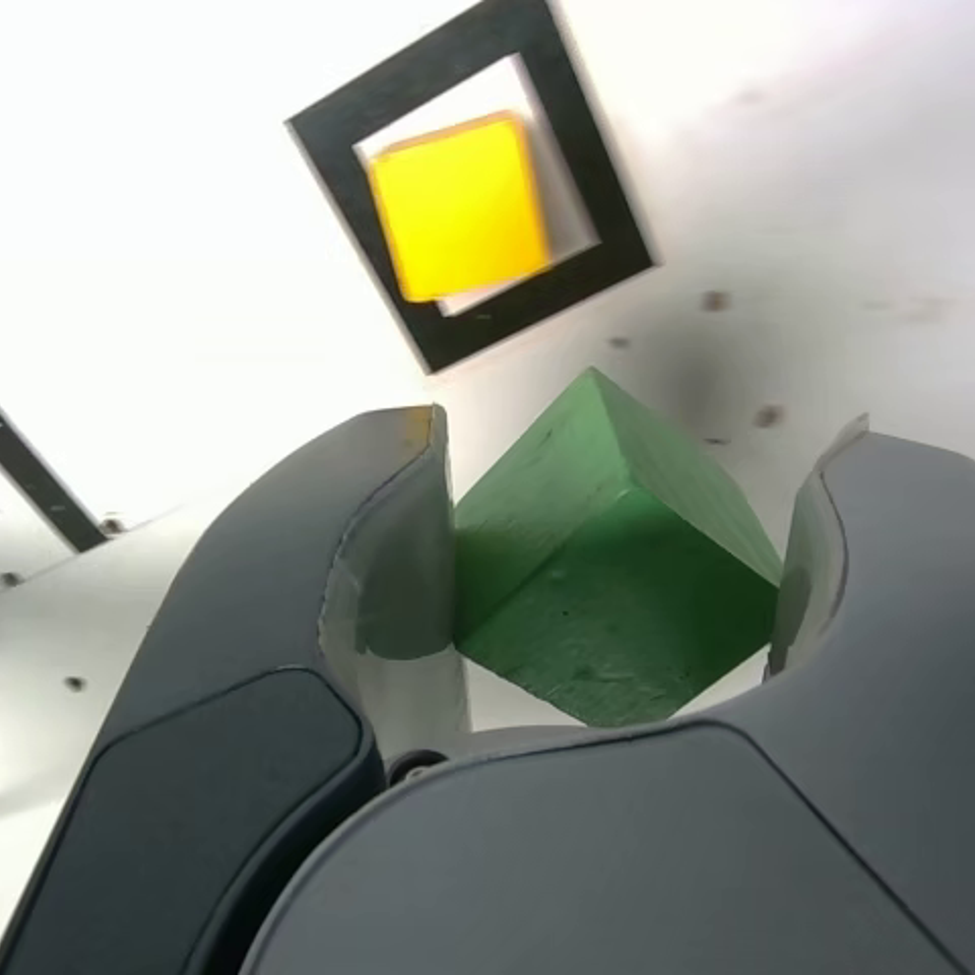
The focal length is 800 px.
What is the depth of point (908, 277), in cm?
29.2
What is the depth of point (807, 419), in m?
0.32
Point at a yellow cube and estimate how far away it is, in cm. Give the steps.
Position in the image: (451, 187)
Endpoints: (441, 133), (481, 286)
Size in the image = √((481 − 441)² + (286 − 133)²) = 158 px
Actual size ≈ 4.8 cm
Distance from the camera = focal length × actual size ÷ size in the image = 800 × 4.8 ÷ 158 = 24.3 cm
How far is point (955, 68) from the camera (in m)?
0.26
